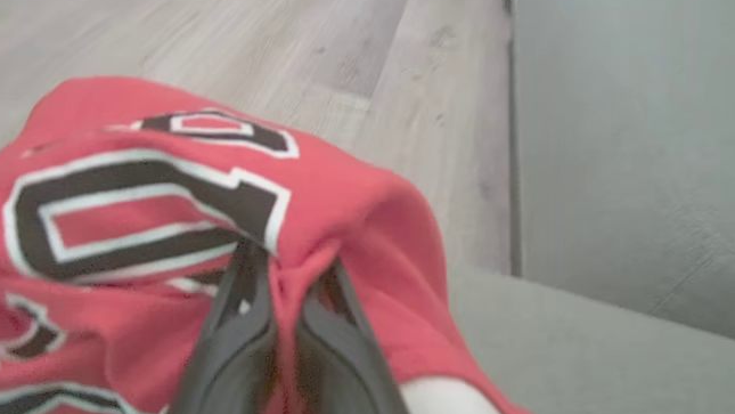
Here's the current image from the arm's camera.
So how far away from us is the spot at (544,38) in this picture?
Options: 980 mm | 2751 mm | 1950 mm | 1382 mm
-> 980 mm
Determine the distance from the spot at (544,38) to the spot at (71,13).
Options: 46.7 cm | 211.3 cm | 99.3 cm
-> 99.3 cm
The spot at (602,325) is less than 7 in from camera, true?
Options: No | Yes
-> No
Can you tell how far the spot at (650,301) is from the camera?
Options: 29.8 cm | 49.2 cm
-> 49.2 cm
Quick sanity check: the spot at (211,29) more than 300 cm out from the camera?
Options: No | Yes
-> No
